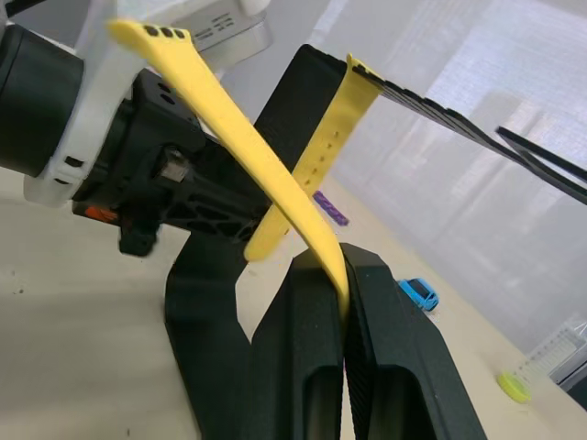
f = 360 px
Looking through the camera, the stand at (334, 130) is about 0.161 m away.
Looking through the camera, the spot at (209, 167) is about 0.143 m away.
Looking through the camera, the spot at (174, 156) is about 0.130 m away.
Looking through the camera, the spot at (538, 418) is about 0.407 m away.
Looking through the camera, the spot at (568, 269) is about 0.723 m away.
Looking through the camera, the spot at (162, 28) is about 0.061 m away.
